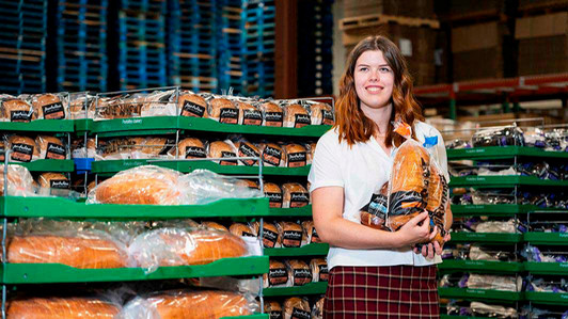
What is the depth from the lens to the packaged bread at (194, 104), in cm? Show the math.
Opposite edges: (177, 104), (207, 104)
Actual size parallel to the image plane ≈ 14.9 cm
Apparent size = 207 - 177 = 30 px
Focal length ≈ 850 px
Distance from the camera = focal length * actual size / apparent size = 850 * 14.9 / 30 = 422.2 cm
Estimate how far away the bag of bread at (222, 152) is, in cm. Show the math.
Opposite edges: (207, 153), (236, 153)
Actual size parallel to the image plane ≈ 15.0 cm
Apparent size = 236 - 207 = 29 px
Distance from the camera = focal length * actual size / apparent size = 850 * 15.0 / 29 = 439.7 cm
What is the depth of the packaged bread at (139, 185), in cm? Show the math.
Opposite edges: (89, 191), (179, 191)
Actual size parallel to the image plane ≈ 30.3 cm
Apparent size = 179 - 89 = 90 px
Distance from the camera = focal length * actual size / apparent size = 850 * 30.3 / 90 = 286.2 cm
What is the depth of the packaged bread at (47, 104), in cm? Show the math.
Opposite edges: (33, 105), (66, 105)
Actual size parallel to the image plane ≈ 17.6 cm
Apparent size = 66 - 33 = 33 px
Distance from the camera = focal length * actual size / apparent size = 850 * 17.6 / 33 = 453.3 cm
